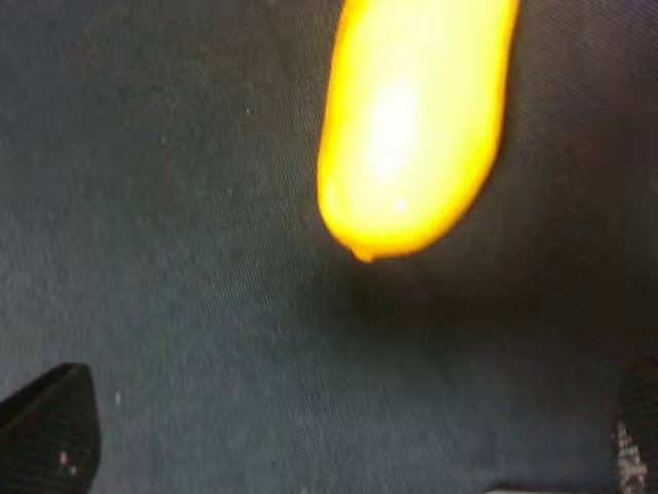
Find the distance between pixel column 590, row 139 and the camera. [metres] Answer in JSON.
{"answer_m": 0.212}
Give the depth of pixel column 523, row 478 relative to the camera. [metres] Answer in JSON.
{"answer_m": 0.225}
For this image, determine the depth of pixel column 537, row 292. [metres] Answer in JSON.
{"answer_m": 0.219}
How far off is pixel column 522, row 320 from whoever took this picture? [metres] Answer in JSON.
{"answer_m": 0.220}
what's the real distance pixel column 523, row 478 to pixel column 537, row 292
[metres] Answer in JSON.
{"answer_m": 0.067}
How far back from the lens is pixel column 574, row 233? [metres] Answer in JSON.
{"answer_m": 0.216}
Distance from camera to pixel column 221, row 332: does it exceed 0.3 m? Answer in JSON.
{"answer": false}
